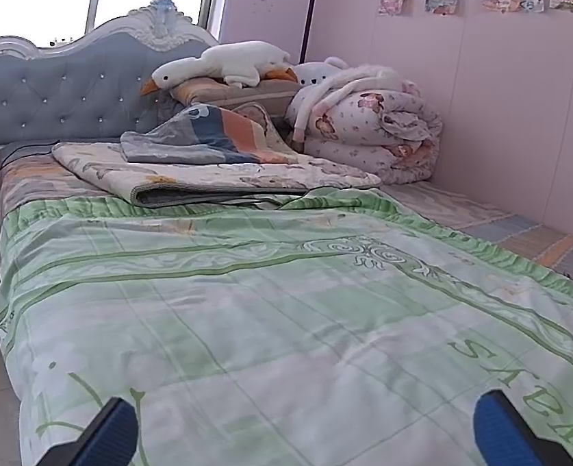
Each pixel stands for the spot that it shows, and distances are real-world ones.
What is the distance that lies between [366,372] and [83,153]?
1271 mm

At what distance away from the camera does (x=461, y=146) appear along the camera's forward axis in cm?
188.9

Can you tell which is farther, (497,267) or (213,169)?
(213,169)

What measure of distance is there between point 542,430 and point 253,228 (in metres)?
0.636

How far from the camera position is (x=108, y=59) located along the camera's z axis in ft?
6.123

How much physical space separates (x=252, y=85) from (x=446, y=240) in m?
1.317

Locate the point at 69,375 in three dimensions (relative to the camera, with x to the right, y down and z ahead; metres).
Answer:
(-0.197, 0.121, 0.325)

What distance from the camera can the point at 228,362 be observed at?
1.285ft

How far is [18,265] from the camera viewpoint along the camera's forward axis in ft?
1.835

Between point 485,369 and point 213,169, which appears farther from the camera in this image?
point 213,169

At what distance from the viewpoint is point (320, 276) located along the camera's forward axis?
25.76 inches

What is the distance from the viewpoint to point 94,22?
1988mm

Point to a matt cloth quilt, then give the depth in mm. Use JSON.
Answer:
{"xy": [305, 336], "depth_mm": 467}

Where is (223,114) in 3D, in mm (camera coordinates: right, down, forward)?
(-265, -500, 1714)

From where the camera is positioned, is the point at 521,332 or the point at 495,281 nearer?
the point at 521,332

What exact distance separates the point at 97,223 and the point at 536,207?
1692 mm

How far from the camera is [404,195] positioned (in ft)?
5.115

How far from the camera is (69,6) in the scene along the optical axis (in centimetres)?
185.3
